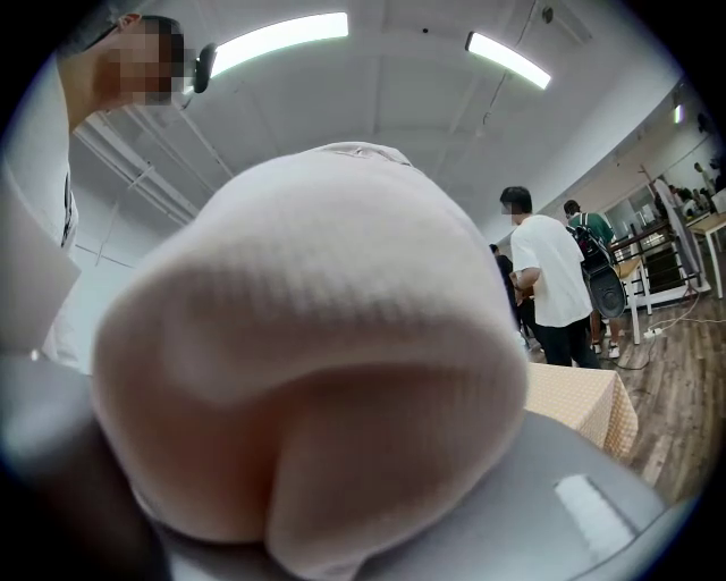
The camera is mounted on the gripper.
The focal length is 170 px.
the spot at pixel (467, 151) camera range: 96.4 inches.
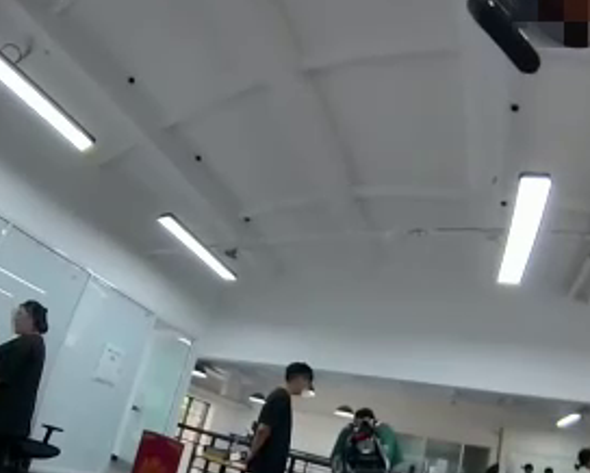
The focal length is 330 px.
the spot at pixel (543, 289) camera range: 136.1 inches.
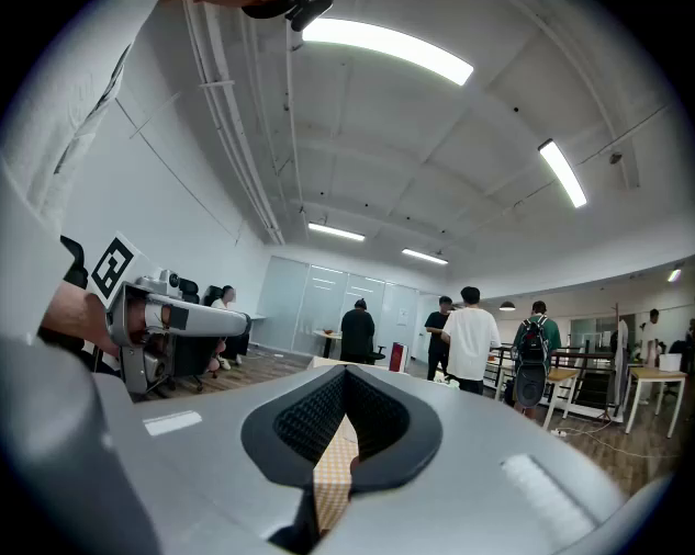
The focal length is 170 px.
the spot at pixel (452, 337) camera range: 56.1 inches.
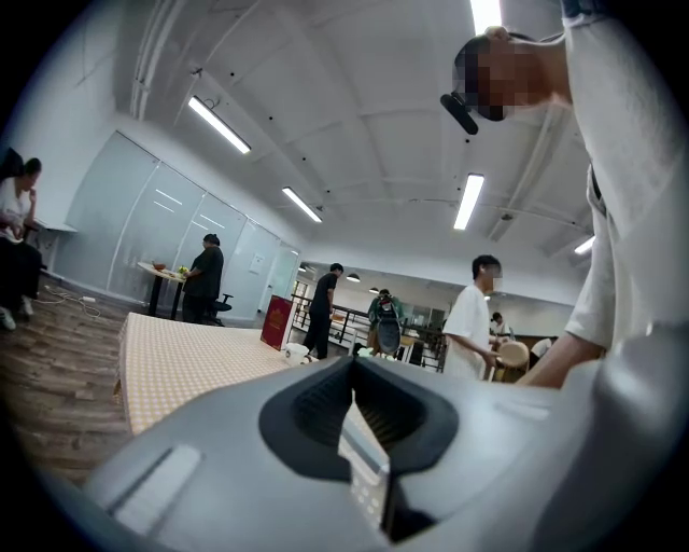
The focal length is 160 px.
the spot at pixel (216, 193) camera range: 97.4 inches.
